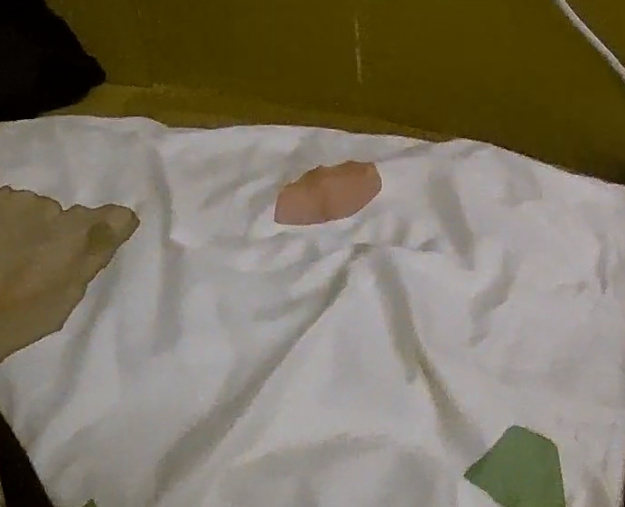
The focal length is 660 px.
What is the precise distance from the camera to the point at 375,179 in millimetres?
431

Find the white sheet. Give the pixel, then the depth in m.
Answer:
(295, 347), 0.322 m

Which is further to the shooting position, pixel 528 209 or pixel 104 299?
pixel 528 209

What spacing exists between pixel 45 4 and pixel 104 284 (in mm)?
394

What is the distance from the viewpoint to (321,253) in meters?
0.389

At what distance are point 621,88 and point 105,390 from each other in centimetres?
38.7

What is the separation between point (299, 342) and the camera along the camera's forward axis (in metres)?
0.324

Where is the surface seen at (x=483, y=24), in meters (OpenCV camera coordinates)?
(0.124, -0.165, 0.449)

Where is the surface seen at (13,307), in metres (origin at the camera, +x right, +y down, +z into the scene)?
(-0.173, 0.027, 0.363)

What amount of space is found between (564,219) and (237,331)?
217 mm

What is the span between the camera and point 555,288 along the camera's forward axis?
14.47 inches

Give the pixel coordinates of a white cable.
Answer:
(581, 26)

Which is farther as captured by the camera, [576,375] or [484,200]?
[484,200]

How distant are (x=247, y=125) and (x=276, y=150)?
1.56 inches

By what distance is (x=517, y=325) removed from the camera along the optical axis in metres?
0.347

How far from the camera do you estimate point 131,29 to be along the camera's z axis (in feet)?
1.938

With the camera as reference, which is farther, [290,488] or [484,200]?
[484,200]

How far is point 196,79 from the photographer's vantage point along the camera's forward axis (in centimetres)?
59.5

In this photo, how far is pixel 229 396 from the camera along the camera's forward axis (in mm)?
310
